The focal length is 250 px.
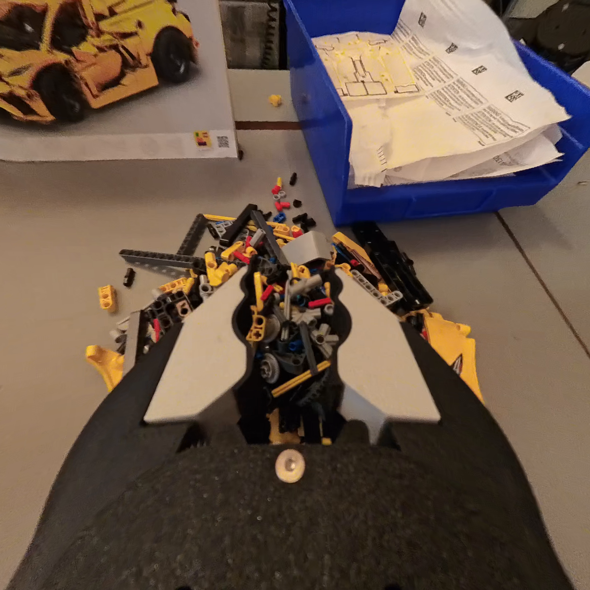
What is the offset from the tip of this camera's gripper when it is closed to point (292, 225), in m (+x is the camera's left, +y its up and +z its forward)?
(0.002, 0.056, 0.100)

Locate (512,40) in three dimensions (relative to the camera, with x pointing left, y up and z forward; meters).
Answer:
(-0.209, 0.245, 0.238)

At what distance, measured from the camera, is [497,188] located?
0.214m

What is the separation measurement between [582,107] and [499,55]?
94 mm

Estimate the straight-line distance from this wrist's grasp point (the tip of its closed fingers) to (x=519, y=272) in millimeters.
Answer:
233

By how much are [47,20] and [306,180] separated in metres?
0.242

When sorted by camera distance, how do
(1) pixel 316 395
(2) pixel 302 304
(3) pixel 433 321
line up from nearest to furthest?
(1) pixel 316 395 → (2) pixel 302 304 → (3) pixel 433 321

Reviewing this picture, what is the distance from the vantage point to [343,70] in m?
0.283

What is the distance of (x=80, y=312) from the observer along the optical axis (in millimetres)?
193

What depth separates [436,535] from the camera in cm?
4.1

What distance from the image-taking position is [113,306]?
19.1 cm

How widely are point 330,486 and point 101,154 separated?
373 mm

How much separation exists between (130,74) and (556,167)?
1.300ft

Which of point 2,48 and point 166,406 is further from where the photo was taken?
point 2,48

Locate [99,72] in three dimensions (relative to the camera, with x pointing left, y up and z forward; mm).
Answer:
(177, 201, 224)

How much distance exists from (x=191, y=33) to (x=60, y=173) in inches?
7.69

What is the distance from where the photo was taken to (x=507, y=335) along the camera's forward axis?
206 millimetres

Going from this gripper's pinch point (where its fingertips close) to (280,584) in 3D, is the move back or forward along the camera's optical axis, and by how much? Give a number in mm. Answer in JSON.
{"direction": "back", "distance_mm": 116}

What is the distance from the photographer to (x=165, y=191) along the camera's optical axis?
264mm

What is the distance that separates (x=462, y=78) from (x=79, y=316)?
421mm

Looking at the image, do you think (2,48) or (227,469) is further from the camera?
(2,48)

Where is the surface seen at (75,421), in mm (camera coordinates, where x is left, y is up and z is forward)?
(140, -81, 158)

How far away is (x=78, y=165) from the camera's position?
0.274 m

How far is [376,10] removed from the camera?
311mm

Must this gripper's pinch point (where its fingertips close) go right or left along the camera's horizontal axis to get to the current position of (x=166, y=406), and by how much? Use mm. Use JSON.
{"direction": "left", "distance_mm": 33}

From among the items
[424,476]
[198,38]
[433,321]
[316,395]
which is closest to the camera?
[424,476]
